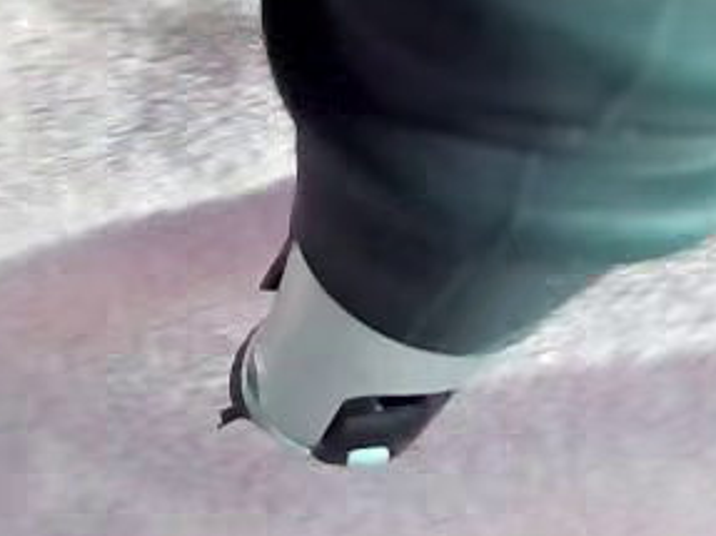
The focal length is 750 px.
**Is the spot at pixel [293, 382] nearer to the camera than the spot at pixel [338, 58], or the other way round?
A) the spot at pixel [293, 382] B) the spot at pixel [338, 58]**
B

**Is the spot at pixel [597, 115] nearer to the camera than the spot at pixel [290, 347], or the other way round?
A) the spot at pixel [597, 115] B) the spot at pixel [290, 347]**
A

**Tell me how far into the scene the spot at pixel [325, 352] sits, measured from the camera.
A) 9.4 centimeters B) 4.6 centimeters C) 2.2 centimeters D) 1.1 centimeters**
A

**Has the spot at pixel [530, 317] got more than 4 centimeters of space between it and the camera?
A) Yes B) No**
A

